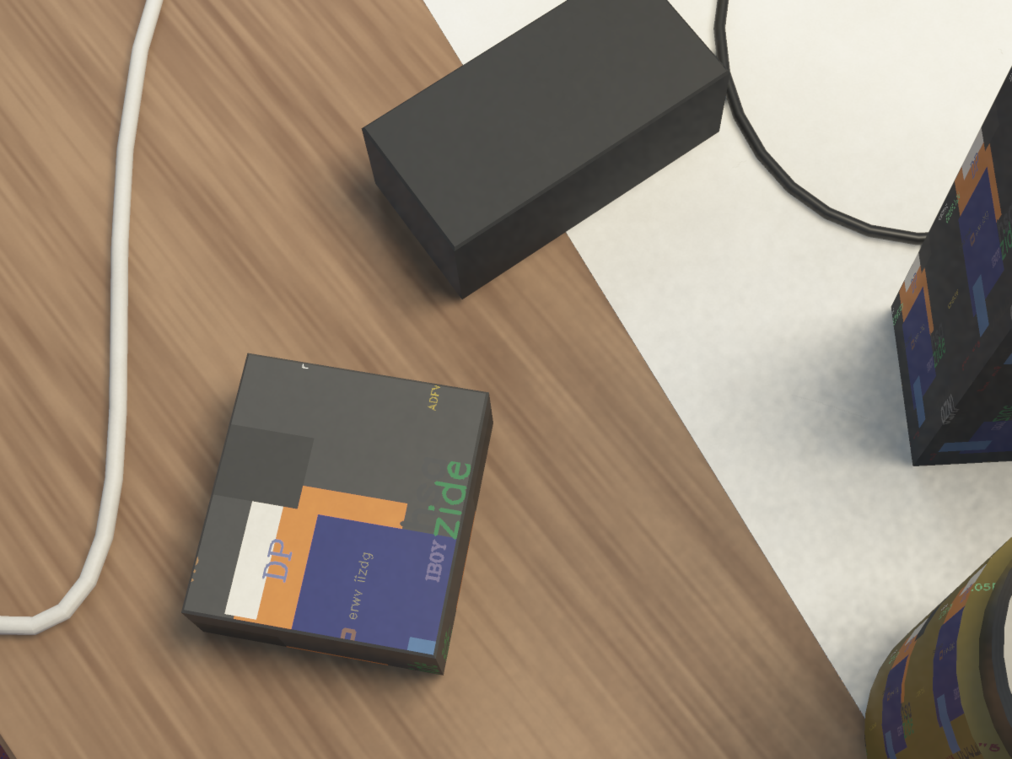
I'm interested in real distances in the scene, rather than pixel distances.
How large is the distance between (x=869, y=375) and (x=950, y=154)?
3.27 inches

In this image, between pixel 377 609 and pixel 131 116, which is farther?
pixel 131 116

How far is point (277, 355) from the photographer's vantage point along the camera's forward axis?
50.7 centimetres

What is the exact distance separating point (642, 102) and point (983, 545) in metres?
0.169

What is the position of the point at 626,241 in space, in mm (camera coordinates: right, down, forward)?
(39, -45, 515)

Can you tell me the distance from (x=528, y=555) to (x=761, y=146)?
0.155 meters

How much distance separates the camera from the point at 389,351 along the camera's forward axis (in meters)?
0.506

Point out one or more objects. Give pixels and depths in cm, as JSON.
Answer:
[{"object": "box", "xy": [545, 131], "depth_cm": 48.5}]

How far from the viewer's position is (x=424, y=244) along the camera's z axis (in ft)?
1.677

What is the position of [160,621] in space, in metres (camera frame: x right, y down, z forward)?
(-0.104, 0.073, 0.479)

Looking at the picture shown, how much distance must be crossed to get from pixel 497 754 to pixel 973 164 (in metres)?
0.212

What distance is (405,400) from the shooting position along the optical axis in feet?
1.535

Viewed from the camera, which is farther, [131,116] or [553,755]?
[131,116]

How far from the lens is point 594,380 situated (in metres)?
0.500

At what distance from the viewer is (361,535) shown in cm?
45.5

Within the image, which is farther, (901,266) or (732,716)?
(901,266)

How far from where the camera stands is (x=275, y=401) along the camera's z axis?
46.9 centimetres

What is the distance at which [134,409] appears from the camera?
0.503 m
